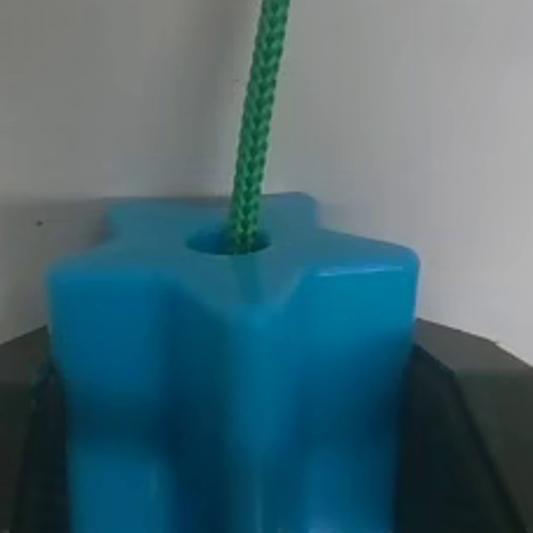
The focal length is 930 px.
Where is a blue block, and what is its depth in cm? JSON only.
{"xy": [230, 382], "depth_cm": 7.5}
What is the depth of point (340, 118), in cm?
9.3
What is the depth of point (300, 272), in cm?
7.9
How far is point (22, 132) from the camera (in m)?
0.095
